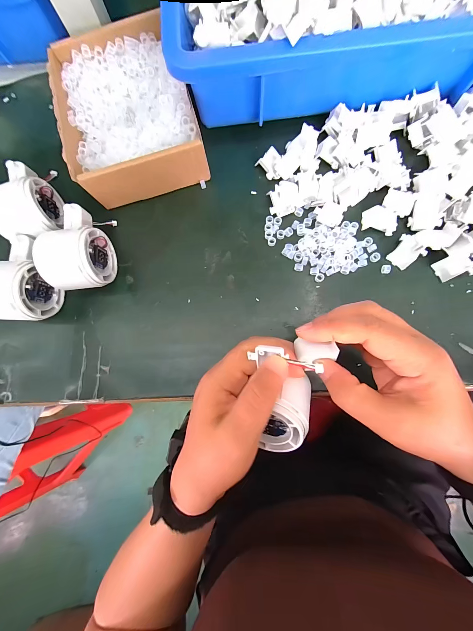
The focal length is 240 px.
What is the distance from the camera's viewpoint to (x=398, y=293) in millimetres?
253

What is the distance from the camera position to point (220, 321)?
261mm

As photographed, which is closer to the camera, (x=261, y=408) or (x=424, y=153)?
(x=261, y=408)

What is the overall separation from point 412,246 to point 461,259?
4.5 centimetres

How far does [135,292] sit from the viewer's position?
0.894 feet

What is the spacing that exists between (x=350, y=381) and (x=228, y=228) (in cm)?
20.1

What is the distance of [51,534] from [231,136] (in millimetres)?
1466

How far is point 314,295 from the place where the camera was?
0.846 ft

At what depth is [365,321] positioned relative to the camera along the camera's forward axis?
0.158 metres

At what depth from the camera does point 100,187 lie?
10.02 inches

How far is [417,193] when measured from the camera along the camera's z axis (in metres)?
0.255

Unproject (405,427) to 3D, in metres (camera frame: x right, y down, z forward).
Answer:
(0.104, 0.069, 0.150)

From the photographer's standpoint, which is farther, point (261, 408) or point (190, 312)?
point (190, 312)

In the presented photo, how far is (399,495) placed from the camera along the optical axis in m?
0.347

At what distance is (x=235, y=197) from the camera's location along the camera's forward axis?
28.2 cm

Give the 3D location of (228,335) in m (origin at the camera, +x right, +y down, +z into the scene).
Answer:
(-0.008, 0.021, 0.257)

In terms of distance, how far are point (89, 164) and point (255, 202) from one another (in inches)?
7.04

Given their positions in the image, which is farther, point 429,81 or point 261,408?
point 429,81

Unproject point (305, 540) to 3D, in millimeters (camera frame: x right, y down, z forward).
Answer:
(81, 264, 288)

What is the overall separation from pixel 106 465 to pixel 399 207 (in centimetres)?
125.8

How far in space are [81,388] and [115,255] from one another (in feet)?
0.480
